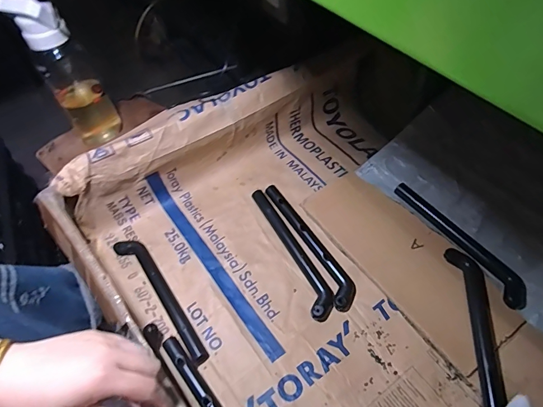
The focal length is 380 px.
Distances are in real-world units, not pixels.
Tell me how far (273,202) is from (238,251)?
10.9 cm

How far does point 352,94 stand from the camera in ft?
2.510

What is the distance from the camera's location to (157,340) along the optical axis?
54.4 centimetres

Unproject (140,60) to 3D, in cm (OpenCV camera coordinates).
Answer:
(-47.9, -52.1, 137.6)

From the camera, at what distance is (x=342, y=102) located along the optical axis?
0.776 m

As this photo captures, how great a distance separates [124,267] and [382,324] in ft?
1.371

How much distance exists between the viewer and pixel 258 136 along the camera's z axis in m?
0.726

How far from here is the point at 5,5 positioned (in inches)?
22.75

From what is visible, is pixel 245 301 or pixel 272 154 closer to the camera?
pixel 245 301

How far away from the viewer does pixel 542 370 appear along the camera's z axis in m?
0.486

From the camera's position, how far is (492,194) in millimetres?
641

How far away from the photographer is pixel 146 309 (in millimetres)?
579

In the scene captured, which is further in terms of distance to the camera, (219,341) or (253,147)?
(253,147)

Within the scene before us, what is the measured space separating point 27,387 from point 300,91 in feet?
1.902

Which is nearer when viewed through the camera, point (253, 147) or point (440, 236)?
point (440, 236)

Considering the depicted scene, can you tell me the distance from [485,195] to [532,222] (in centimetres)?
7.8

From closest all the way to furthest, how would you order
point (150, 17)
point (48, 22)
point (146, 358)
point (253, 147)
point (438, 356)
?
point (146, 358) < point (438, 356) < point (48, 22) < point (253, 147) < point (150, 17)

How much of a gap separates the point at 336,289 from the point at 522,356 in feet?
0.839

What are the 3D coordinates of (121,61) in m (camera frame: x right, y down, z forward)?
(-0.533, -0.505, 1.344)

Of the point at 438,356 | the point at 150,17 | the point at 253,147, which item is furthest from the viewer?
the point at 150,17

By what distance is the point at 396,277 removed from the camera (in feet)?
1.920

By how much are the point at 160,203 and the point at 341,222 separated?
324 mm

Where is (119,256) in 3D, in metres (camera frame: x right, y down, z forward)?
(-0.255, 0.089, 0.632)
